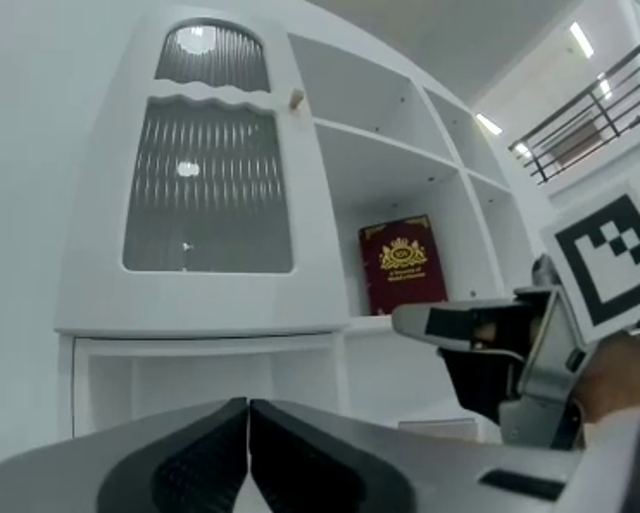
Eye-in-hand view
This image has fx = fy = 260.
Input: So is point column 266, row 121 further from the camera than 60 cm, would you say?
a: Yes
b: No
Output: b: No
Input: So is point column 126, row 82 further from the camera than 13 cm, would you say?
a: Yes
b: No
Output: a: Yes
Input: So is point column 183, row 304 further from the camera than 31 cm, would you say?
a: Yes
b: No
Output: b: No
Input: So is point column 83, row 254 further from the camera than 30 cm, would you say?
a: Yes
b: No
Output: b: No
